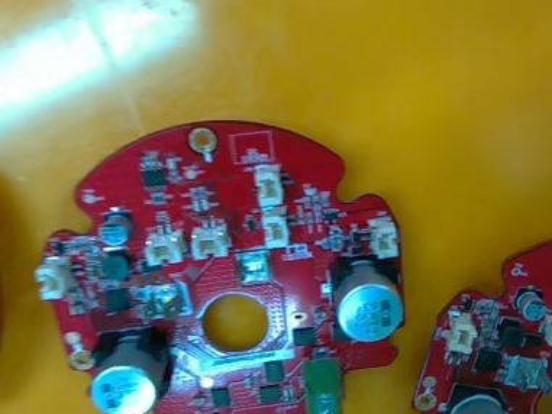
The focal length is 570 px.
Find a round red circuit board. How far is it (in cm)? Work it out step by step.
Location: (232, 297)
Endpoints: (38, 277), (400, 277)
Apparent size = 400 - 38 = 362 px
Real size: about 9.0 cm
Distance from the camera = focal length * real size / apparent size = 570 * 9.0 / 362 = 14.2 cm
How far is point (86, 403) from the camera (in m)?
0.161
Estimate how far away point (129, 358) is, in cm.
13.9
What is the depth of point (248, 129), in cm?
13.6
